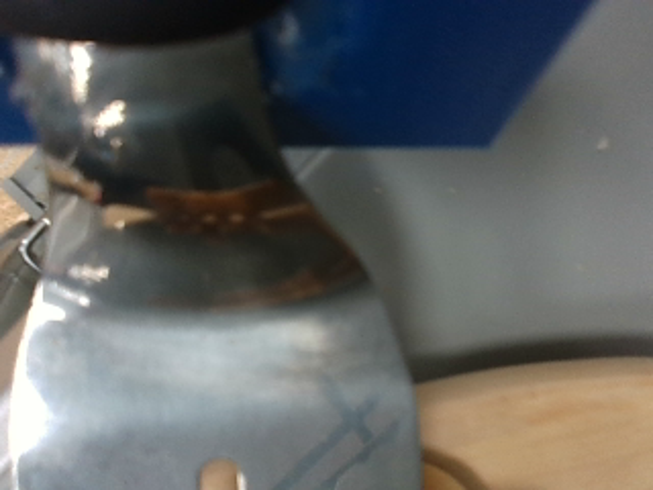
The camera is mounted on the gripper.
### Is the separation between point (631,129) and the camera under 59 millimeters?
no

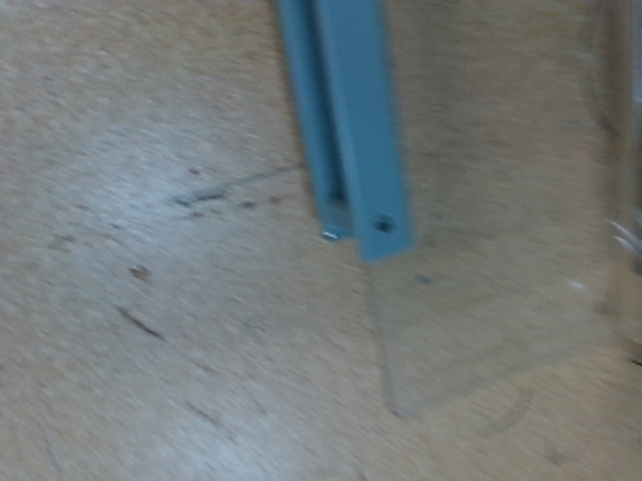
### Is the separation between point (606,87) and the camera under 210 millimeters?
no

